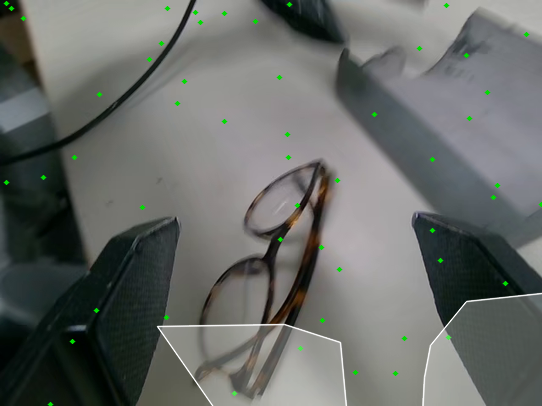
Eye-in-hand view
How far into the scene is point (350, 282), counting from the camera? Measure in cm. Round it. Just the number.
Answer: 17
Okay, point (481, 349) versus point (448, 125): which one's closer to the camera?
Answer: point (481, 349)
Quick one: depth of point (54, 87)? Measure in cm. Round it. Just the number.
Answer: 34
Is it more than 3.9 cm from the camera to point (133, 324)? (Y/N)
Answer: Y.
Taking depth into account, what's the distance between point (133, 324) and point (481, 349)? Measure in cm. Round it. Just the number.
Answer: 7
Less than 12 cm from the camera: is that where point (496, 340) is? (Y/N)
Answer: Y.
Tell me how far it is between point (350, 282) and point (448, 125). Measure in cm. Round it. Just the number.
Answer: 13
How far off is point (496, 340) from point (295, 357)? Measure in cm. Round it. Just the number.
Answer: 11
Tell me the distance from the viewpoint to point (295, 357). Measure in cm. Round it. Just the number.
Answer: 16
